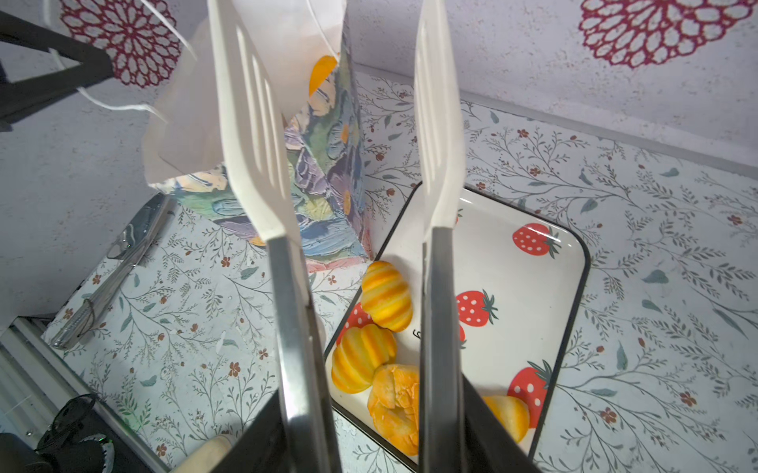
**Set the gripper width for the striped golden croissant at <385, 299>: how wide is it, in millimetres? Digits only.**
65

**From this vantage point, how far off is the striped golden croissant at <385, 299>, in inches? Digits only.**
13.4

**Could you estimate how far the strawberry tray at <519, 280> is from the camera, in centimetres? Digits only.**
37.7

